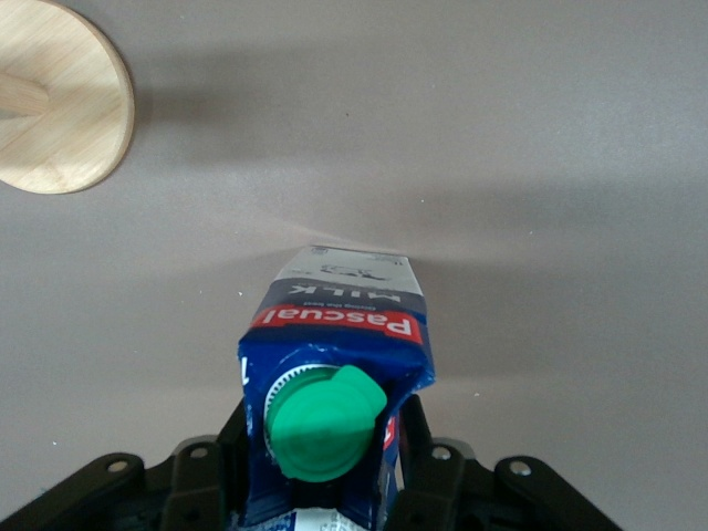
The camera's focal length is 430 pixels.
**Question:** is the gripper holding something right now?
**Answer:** yes, it is

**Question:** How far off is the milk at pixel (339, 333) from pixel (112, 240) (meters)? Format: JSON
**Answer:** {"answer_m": 0.253}

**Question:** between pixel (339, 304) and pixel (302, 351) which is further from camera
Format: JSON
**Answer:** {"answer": "pixel (339, 304)"}

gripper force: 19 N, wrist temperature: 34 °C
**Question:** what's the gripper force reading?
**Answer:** the gripper force is 19 N.

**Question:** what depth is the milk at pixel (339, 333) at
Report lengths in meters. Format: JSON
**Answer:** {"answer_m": 0.134}

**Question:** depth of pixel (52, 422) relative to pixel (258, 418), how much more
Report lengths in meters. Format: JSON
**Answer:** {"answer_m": 0.219}

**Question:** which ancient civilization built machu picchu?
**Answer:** the inca

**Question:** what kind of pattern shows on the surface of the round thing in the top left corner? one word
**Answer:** woodgrain

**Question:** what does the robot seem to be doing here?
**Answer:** it seems to be gripping a carton of milk to pick it up or move it.

